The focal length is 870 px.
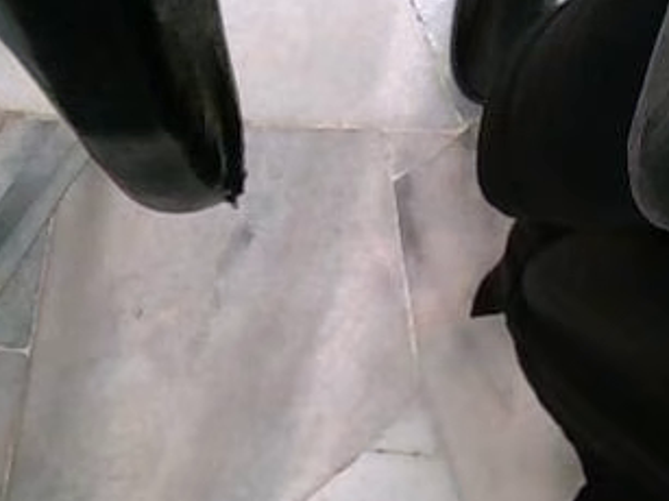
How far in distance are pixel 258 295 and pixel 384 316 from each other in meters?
0.10

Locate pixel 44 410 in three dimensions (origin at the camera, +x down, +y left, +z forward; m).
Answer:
(0.118, 0.211, 0.654)

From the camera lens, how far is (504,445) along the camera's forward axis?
0.64m

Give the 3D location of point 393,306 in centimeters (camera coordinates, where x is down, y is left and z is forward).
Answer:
(4.2, -4.4, 64.6)

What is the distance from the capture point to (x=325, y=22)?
0.63 metres

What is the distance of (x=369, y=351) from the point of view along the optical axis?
25.58 inches

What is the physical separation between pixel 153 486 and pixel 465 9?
1.349 feet

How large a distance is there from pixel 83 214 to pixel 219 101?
0.59m

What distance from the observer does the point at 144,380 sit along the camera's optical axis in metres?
0.66

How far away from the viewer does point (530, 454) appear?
64.0 cm

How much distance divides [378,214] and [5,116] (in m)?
0.28

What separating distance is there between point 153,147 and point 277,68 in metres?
0.57

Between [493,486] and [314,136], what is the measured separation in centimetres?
29.4

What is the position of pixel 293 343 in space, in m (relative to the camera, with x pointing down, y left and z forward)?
(0.070, 0.031, 0.655)

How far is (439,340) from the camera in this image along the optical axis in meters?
0.64

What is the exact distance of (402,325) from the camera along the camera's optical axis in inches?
25.44

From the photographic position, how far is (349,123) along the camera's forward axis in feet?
2.09

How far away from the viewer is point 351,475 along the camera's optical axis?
654 mm
